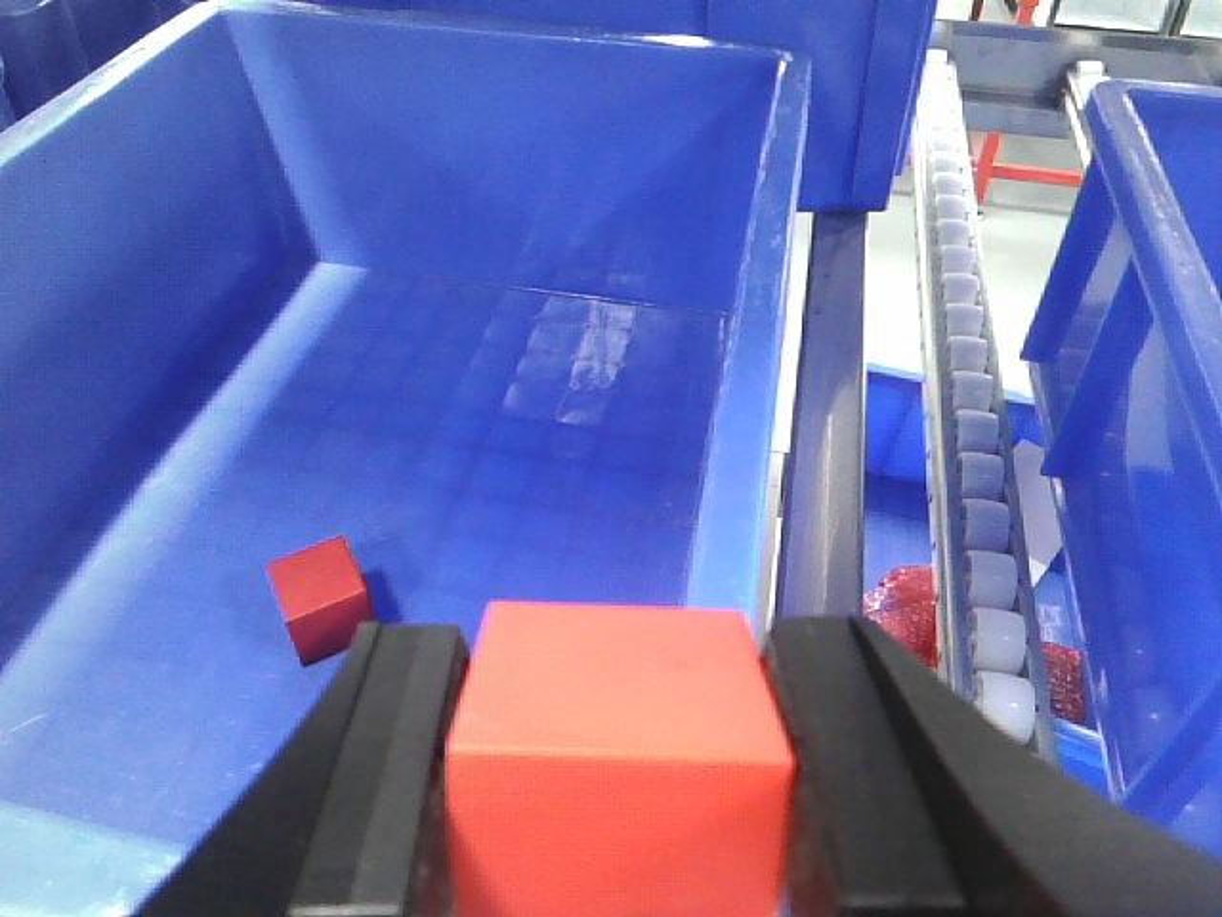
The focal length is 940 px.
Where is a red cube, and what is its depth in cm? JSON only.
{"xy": [615, 734], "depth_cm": 8.9}
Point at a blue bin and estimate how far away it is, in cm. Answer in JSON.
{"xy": [174, 308], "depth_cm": 53.7}
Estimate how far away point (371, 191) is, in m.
0.609
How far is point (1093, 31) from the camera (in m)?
0.948
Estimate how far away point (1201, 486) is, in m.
0.351
